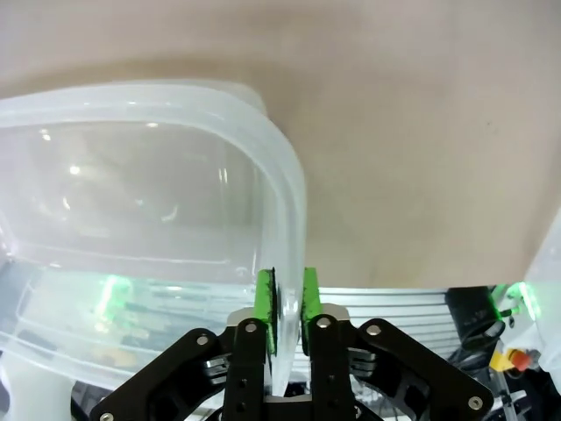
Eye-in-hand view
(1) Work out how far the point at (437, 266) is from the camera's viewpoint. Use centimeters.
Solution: 25 centimeters
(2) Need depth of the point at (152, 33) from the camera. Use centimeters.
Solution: 15 centimeters
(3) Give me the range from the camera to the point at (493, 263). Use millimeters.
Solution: 245 millimeters
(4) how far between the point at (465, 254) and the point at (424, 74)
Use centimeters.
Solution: 16 centimeters
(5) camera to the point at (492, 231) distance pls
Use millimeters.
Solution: 222 millimeters
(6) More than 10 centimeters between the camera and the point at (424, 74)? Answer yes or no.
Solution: Yes
